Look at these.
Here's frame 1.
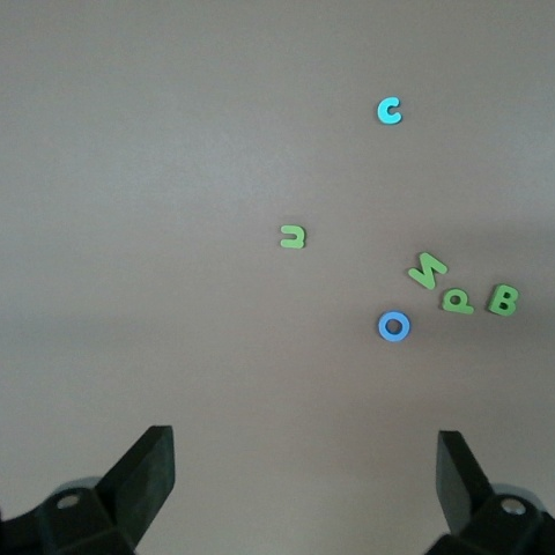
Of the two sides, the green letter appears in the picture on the right.
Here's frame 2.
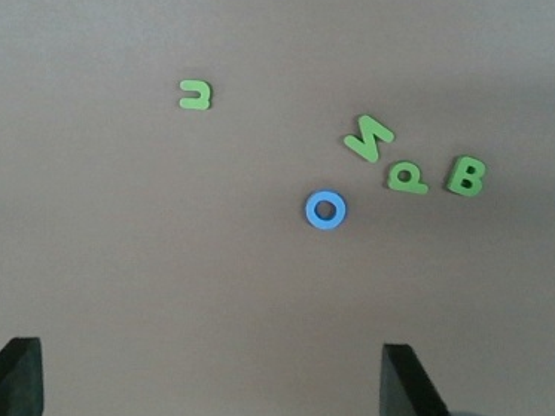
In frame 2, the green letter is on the right.
